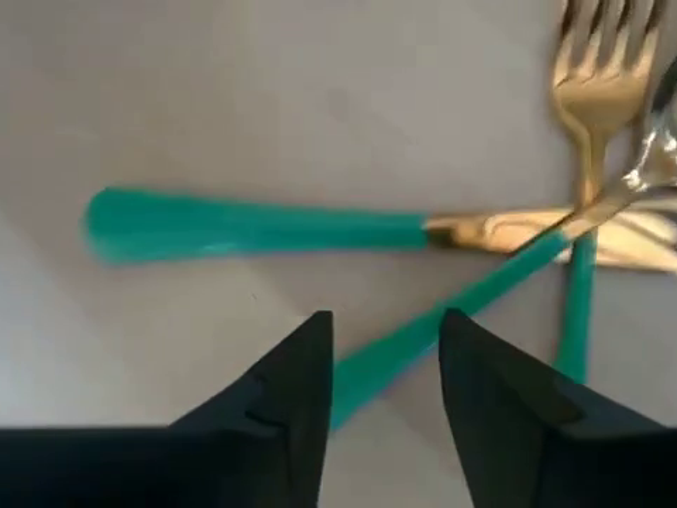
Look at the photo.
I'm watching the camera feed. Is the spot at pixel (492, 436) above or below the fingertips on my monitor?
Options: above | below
below
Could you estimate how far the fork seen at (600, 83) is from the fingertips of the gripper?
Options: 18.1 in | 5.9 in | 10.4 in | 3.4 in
3.4 in
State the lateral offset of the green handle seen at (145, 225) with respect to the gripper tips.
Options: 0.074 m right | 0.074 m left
0.074 m left
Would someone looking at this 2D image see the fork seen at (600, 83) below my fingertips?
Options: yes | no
no
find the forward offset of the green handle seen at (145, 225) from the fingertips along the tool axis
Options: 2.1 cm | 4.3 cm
4.3 cm
